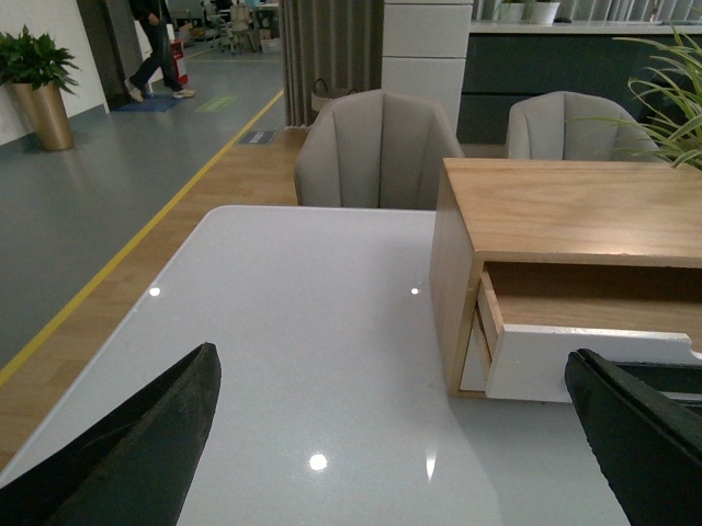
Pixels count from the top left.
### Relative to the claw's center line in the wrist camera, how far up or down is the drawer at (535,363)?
In the wrist camera image, the vertical offset of the drawer at (535,363) from the gripper's pointing line is 17.2 cm down.

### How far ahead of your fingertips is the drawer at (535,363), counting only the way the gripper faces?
The approach depth from the fingertips to the drawer at (535,363) is about 18.9 cm.

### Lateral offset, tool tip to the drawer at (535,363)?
In the left-right direction, the drawer at (535,363) is displaced from the claw by 14.1 cm to the right.

